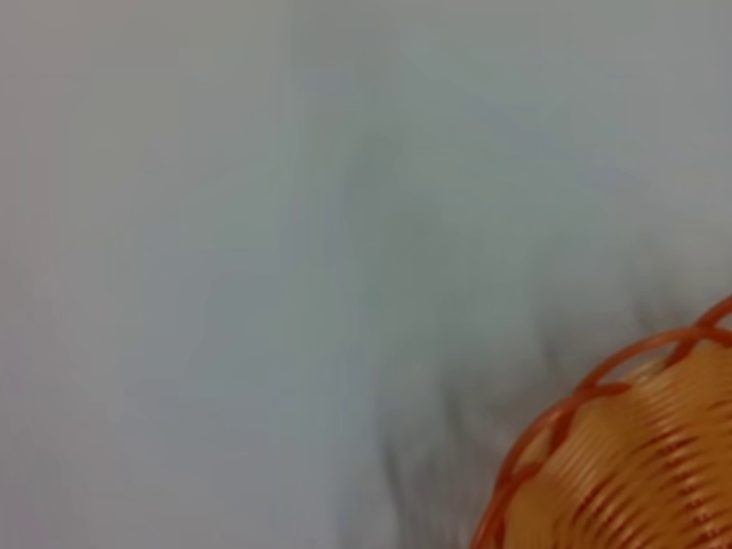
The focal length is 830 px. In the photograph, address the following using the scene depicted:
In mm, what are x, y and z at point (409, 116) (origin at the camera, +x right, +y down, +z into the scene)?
(13, -47, 251)

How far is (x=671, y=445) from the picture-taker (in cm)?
21.4

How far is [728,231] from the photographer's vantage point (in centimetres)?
23.9

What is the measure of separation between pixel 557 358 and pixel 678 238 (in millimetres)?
49

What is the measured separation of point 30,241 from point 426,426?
0.130 meters

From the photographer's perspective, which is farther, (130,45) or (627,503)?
(130,45)

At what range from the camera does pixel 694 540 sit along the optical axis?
211mm

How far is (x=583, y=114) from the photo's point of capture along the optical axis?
9.77 inches

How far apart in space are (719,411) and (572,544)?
0.169 feet

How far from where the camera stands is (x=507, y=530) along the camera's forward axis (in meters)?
0.199

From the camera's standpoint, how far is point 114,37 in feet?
0.863

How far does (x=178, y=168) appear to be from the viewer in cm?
25.3

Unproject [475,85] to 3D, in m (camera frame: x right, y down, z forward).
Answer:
(0.033, -0.056, 0.252)

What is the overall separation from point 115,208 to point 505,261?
0.384 feet

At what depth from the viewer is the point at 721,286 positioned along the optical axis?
0.236 meters

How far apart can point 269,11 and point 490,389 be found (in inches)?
5.26

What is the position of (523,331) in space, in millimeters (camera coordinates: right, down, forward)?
(44, 16, 236)

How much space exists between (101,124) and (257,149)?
1.94 inches

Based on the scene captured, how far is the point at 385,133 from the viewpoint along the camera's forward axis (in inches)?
9.86
